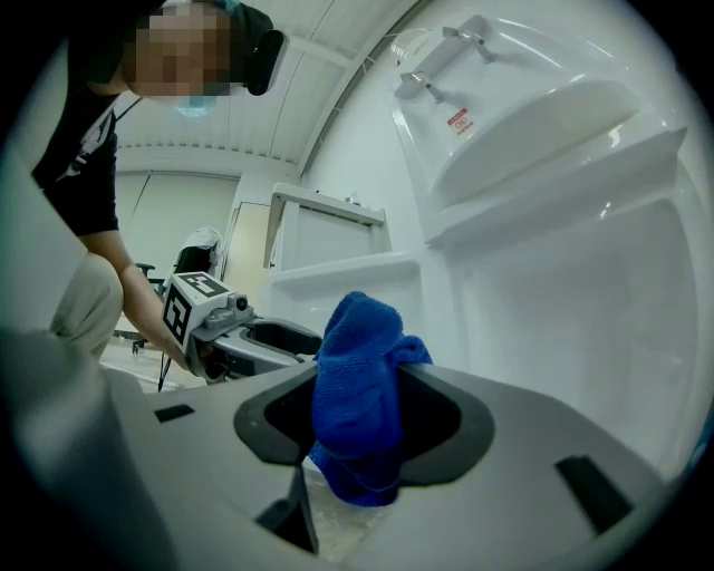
Q1. distance from camera to the spot at pixel (x=372, y=335)? Give it in centimeters. Roughly is fine.
A1. 9 cm

Q2. distance from camera to the cloth at (x=357, y=392)? Give it in centimeters. Roughly is fine.
A2. 8 cm

Q3. distance from camera to the spot at pixel (x=347, y=380)? Give it in centimeters. Roughly is fine.
A3. 8 cm

Q4. distance from camera to the spot at pixel (x=375, y=370)? Give it in centimeters. Roughly is fine.
A4. 8 cm

Q5. distance from camera to the spot at pixel (x=495, y=224)? Give it in centimeters. Roughly is fine.
A5. 13 cm

Q6. distance from camera to the spot at pixel (x=298, y=318)? Give it in centimeters. Roughly is fine.
A6. 27 cm

